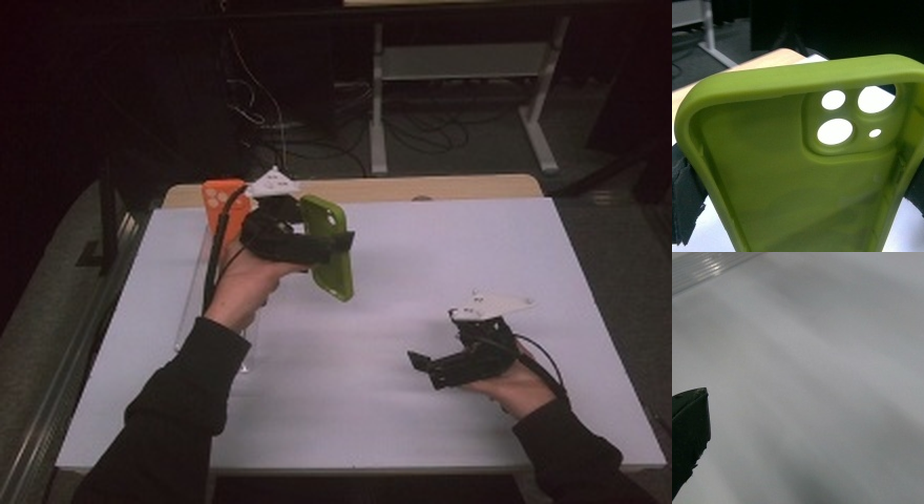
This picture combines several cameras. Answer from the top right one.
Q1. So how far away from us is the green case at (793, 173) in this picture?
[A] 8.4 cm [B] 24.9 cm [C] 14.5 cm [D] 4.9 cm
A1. A

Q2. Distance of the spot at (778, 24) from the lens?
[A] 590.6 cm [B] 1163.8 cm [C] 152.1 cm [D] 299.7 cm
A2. C

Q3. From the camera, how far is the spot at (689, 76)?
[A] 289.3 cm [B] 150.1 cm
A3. B

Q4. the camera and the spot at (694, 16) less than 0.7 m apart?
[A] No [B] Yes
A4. A

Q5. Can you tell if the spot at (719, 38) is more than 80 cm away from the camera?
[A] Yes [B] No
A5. A

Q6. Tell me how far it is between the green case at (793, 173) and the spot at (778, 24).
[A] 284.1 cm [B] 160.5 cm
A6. B

